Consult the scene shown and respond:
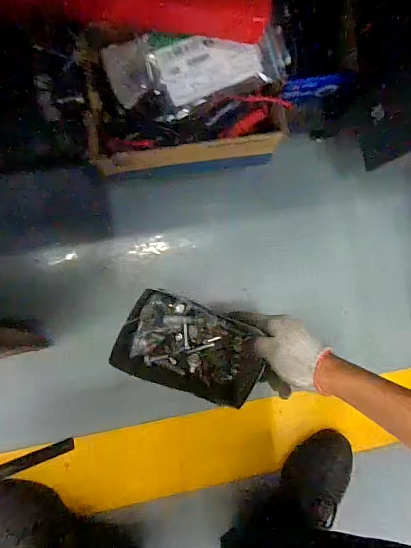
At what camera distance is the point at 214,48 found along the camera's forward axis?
1.461 feet

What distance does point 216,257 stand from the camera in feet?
2.421

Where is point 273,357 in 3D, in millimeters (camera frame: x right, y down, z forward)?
(89, 109, 448)

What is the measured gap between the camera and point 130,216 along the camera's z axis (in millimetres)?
638

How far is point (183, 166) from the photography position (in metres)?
0.630

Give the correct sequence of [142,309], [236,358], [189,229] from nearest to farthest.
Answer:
1. [142,309]
2. [236,358]
3. [189,229]

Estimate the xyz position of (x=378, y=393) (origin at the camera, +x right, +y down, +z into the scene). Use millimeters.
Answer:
(206, 143, 409)

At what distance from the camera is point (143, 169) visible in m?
0.600

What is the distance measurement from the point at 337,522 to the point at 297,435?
0.166 m

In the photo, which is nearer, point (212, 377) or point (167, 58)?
point (167, 58)

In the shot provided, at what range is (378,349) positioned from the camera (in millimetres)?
729

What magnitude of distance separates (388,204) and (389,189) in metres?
0.028

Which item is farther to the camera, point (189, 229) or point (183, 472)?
point (189, 229)

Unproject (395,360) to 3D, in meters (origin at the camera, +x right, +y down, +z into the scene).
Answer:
(0.392, 0.178, 0.707)

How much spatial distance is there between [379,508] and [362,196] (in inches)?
22.78

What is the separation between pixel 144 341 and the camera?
522 mm

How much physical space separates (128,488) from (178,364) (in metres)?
0.258

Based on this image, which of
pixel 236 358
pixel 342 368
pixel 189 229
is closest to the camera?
pixel 342 368

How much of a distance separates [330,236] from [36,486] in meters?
0.711

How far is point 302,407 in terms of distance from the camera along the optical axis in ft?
2.196

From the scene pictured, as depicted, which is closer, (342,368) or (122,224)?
(342,368)

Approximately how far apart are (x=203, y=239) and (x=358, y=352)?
421 millimetres

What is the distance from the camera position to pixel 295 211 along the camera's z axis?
0.715 meters
